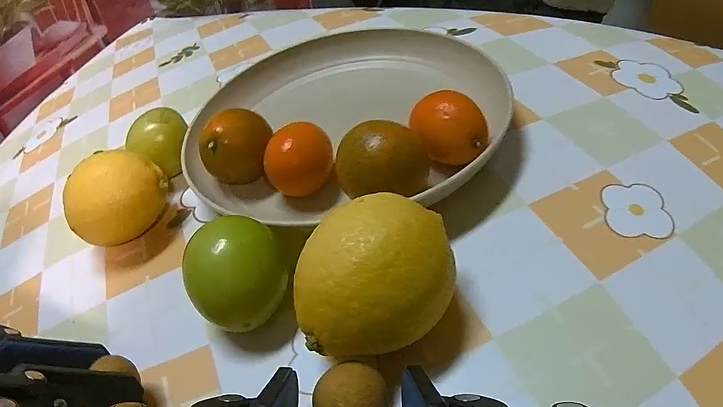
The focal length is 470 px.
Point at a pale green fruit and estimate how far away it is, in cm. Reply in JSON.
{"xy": [156, 139], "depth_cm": 26.8}
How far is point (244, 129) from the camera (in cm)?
24.1
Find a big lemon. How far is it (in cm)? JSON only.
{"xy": [373, 273], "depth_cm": 15.4}
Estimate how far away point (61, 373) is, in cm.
14.0
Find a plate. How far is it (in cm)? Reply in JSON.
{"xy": [363, 77], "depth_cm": 31.2}
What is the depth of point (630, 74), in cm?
27.9
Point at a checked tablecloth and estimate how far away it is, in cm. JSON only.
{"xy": [653, 262], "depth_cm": 18.6}
